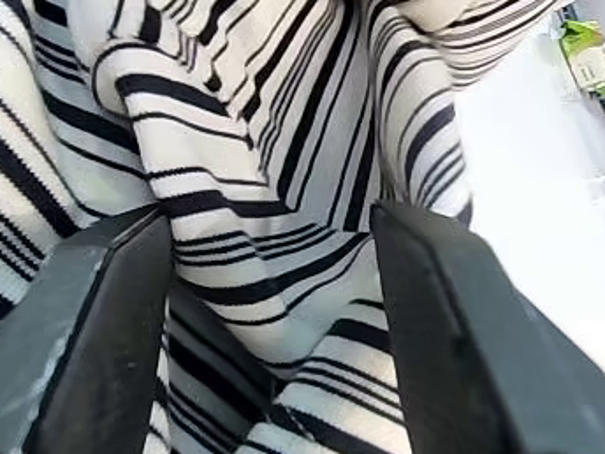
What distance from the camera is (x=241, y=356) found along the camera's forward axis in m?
0.11

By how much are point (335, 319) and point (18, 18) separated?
85 millimetres

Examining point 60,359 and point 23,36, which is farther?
point 23,36

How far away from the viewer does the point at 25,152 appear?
94mm

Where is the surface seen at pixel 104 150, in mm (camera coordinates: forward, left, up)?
(104, 40, 15)

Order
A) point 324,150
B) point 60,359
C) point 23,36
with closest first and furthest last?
point 60,359 → point 23,36 → point 324,150

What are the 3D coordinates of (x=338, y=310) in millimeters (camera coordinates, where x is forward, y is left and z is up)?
(110, -7, -17)

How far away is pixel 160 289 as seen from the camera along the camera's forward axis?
9.2cm

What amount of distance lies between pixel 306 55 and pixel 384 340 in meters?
0.07

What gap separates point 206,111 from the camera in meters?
0.11

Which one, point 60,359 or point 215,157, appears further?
point 215,157

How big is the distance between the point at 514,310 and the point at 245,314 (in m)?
0.06

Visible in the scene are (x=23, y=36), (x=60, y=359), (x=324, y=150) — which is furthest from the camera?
(x=324, y=150)

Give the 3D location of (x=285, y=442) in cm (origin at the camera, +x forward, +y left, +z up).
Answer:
(9.9, 0.3, -3.8)

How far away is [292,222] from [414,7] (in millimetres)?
60

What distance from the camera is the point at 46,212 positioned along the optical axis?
0.10 meters

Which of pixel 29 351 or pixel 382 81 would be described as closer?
pixel 29 351

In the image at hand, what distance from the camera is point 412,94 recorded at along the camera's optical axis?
0.396 ft

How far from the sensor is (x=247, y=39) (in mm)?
125

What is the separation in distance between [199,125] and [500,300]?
66mm

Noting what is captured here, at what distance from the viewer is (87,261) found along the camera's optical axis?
0.07m

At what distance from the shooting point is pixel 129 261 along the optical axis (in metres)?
0.08

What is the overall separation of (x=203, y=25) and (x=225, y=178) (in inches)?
1.41
